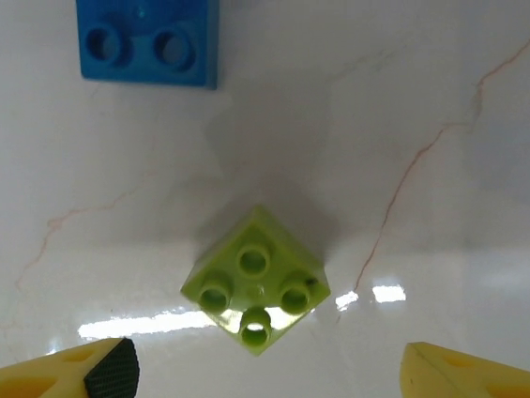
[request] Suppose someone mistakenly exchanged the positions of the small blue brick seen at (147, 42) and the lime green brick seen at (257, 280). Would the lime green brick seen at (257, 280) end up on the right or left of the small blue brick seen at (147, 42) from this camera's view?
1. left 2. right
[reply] 1
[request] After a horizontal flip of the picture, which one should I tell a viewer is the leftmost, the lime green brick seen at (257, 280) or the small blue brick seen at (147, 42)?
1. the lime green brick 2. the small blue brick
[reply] 1
